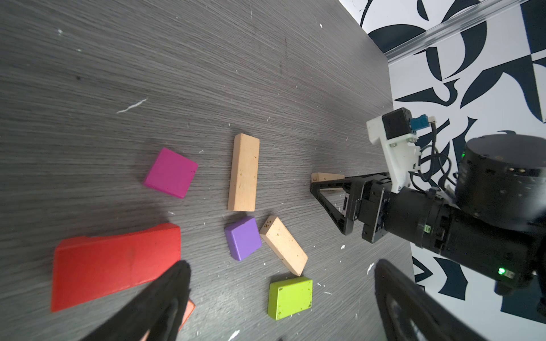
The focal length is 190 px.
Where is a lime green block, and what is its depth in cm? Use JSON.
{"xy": [291, 293], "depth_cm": 22.0}
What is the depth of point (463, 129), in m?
0.553
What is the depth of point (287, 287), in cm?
21.8
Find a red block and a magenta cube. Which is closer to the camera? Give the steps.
Red block: at (99, 265), depth ≈ 10.8 cm
Magenta cube: at (169, 178), depth ≈ 15.0 cm
Depths: 10.8 < 15.0
Answer: red block
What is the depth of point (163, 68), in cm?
17.0
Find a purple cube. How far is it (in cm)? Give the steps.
Pixel: (243, 238)
Edge pixels: (228, 243), (259, 234)
Apparent size = √((259 - 228)² + (243 - 234)²) = 32 px
Physical size ≈ 3.2 cm
Depth = focal length × physical size / apparent size = 190 × 3.2 / 32 = 19.0 cm
